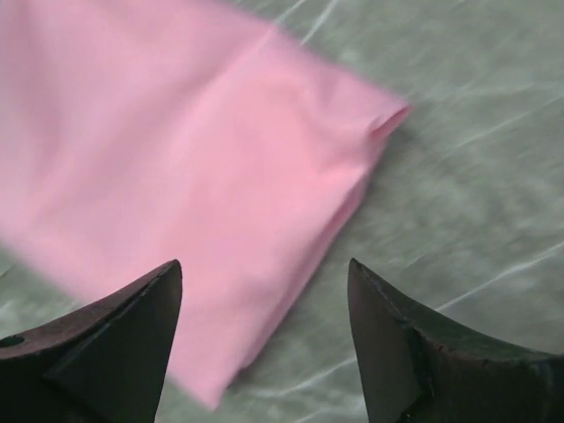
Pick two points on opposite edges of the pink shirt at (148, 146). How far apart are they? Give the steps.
Actual size ≈ 20.5 cm
Edge pixels: (58, 285), (238, 10)
Size in the image = √((238 - 58)² + (285 - 10)²) = 329 px
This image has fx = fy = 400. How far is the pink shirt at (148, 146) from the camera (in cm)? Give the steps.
Depth = focal length × actual size / size in the image = 400 × 20.5 / 329 = 24.9 cm
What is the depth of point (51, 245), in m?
0.251
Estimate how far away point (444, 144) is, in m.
0.228
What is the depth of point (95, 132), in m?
0.242
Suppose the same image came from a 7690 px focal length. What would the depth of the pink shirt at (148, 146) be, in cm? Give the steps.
Depth = focal length × actual size / size in the image = 7690 × 20.5 / 329 = 479.2 cm
